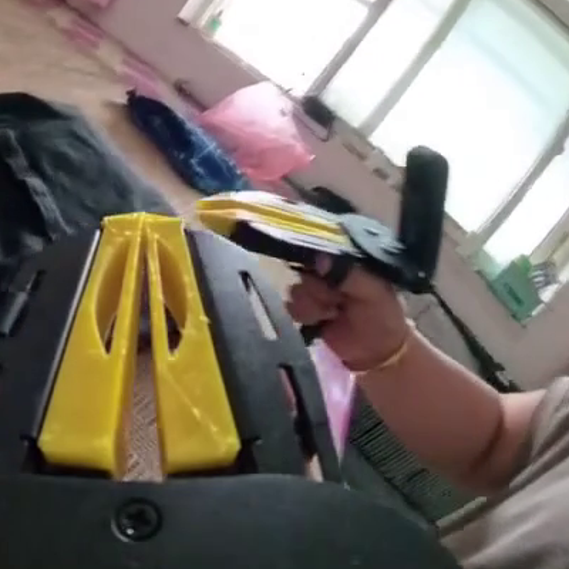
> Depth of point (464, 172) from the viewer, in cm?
180.3cm
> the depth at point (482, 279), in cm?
179.5cm
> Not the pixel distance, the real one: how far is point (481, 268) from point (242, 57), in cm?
150.2cm
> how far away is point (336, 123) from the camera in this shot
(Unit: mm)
1749mm
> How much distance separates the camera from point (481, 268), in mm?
1844mm
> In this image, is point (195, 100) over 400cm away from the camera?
no
